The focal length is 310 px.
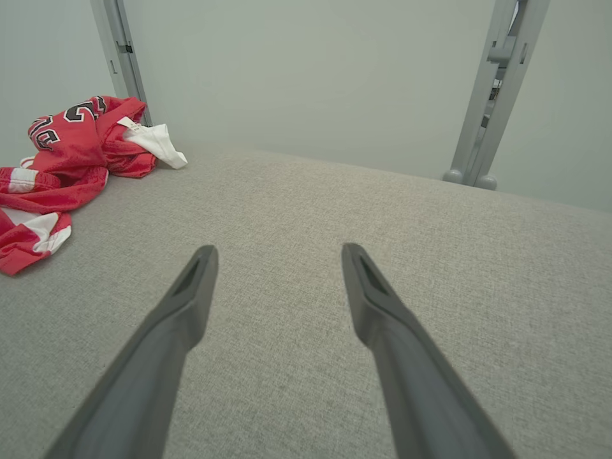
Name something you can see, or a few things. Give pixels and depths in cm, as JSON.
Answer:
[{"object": "garment", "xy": [7, 197], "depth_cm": 28.1}]

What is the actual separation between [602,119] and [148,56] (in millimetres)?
1129

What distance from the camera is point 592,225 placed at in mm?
345

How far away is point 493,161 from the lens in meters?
0.729

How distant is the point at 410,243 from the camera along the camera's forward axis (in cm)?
29.9

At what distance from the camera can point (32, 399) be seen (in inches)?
7.29

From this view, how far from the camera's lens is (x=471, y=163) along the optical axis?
29.43 inches

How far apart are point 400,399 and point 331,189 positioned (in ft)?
1.099

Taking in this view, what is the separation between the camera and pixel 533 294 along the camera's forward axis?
253 mm

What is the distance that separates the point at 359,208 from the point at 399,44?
51.0cm

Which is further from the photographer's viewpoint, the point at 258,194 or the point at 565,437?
the point at 258,194

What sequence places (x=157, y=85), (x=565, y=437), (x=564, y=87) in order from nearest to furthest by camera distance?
(x=565, y=437), (x=564, y=87), (x=157, y=85)

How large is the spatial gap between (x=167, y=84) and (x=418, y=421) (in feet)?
3.671

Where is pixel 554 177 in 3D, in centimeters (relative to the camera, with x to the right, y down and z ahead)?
(50.8, -10.7, 69.3)

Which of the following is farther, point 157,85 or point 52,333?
point 157,85

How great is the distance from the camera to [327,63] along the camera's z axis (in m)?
0.747

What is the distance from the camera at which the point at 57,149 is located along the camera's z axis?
0.342 m

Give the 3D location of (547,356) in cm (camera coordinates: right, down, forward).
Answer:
(15.1, 8.0, 21.0)
